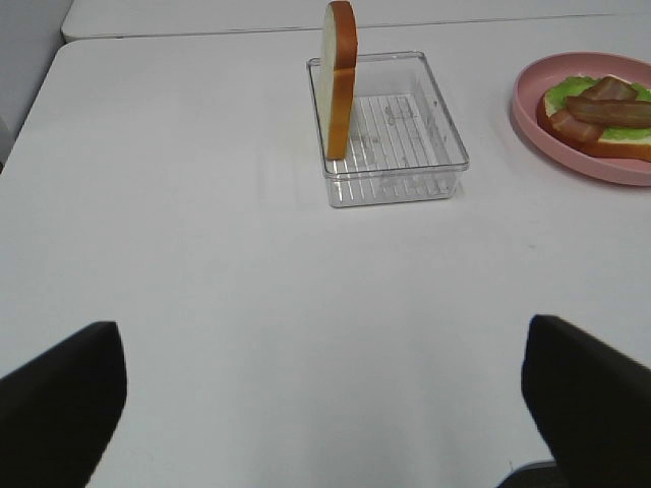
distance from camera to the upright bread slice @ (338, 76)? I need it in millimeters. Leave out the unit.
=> 455
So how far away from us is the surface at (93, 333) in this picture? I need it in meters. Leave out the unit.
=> 0.107
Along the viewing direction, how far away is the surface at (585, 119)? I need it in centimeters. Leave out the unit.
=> 51.3
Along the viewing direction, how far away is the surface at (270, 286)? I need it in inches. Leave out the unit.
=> 16.9
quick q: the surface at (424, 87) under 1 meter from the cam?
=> yep
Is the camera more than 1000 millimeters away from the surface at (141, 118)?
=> nope
